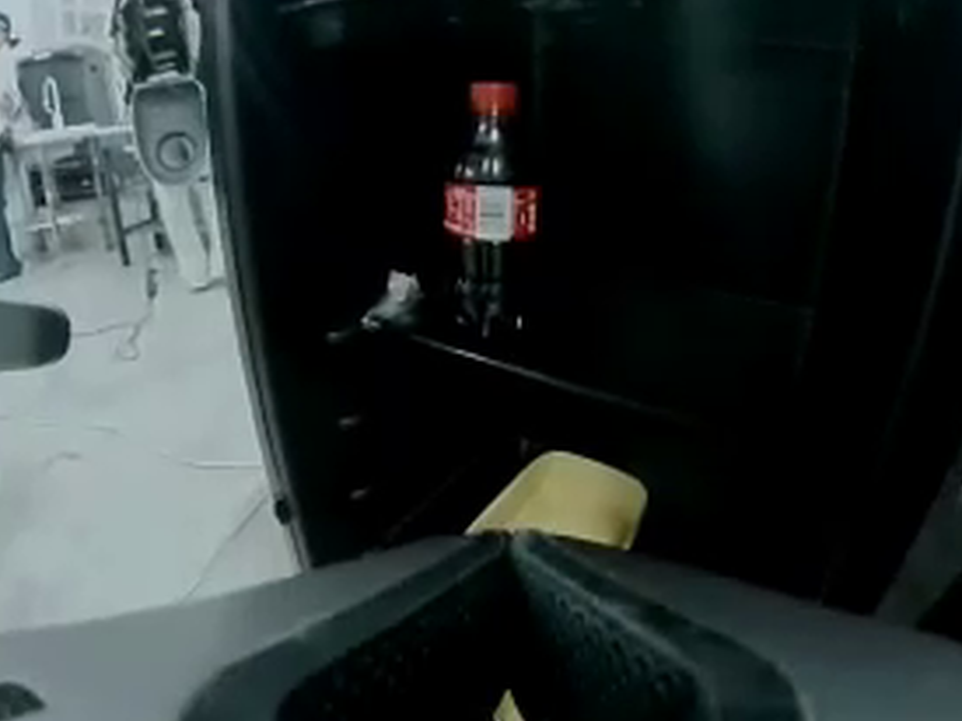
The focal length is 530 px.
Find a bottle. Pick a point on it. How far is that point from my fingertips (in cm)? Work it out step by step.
Where the fingertips would meet: at (484, 537), depth ≈ 10.7 cm
Bottle: at (487, 208), depth ≈ 29.5 cm
Forward = object depth - fingertip depth = 29.5 - 10.7 = 18.8 cm
Right of the fingertips ≈ -1.0 cm
Down from the fingertips ≈ -9.9 cm
Straight-line distance = √(forward² + right² + down²) = √(18.8² + (-1.0)² + (-9.9)²) = 21.3 cm
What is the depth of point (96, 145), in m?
2.594
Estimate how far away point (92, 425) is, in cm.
124.7
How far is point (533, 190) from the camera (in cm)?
30.5
